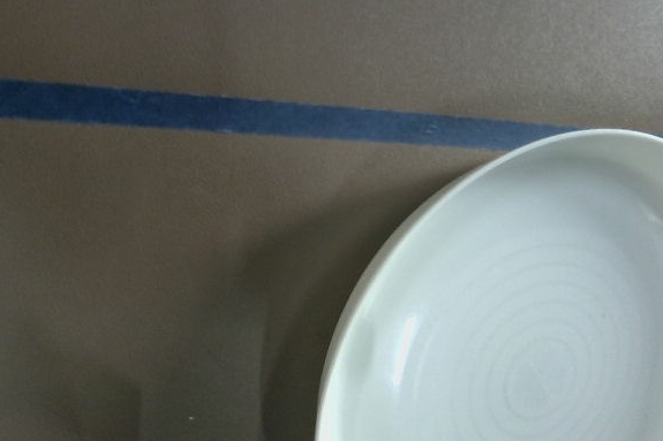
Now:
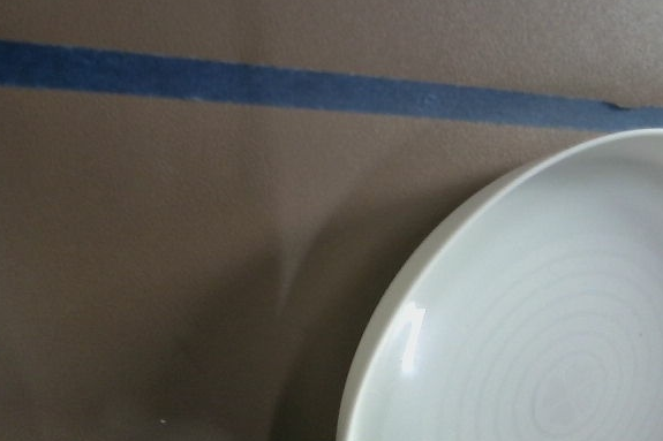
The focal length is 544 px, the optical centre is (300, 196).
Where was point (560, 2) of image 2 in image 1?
[547, 43]
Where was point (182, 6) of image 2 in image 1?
[217, 53]
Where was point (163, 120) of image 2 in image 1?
[200, 151]
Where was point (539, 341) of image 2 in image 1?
[532, 346]
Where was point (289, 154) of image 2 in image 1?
[309, 180]
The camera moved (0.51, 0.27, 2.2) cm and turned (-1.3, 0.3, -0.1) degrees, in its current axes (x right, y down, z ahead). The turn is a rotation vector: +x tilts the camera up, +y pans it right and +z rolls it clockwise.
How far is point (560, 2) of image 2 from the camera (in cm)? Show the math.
Same point in image 1: (547, 43)
Lens distortion: small
Corrected for the turn = (547, 43) rotated by (1.3, -0.3, 0.1) degrees = (545, 30)
Disparity in y = 30 - 2 = 28 px
Pixels from centre = 30 - 196 = -166 px
Depth = (focal length × move down - pixels from centre × move ahead) / disparity = (544 × 0.27 - (-166) × 2.2) / 28 = (146.88 - (-365.2)) / 28 = 512.08 / 28 = 18.3 cm
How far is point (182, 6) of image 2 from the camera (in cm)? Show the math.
Same point in image 1: (217, 53)
Lens distortion: small
Corrected for the turn = (217, 53) rotated by (1.3, -0.3, 0.1) degrees = (214, 39)
Disparity in y = 39 - 6 = 33 px
Pixels from centre = 39 - 196 = -157 px
Depth = (focal length × move down - pixels from centre × move ahead) / disparity = (544 × 0.27 - (-157) × 2.2) / 33 = (146.88 - (-345.4)) / 33 = 492.28 / 33 = 14.9 cm
